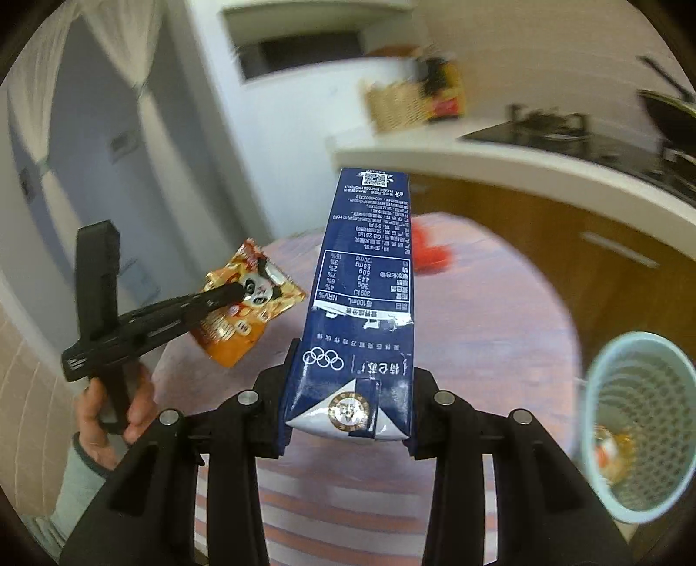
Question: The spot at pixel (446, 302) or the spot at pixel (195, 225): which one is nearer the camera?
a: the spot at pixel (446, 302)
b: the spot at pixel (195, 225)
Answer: a

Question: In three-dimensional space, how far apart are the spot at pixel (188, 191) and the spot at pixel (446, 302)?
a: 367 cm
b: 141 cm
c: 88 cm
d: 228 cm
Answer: c

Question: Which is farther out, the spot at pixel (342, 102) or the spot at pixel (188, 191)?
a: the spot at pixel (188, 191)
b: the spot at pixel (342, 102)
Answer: a

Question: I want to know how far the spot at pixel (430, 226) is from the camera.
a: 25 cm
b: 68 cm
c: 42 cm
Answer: c

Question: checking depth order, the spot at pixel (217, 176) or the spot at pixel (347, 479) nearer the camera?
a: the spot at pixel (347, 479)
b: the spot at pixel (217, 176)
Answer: a

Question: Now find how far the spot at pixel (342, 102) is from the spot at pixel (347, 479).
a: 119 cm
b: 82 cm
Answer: b

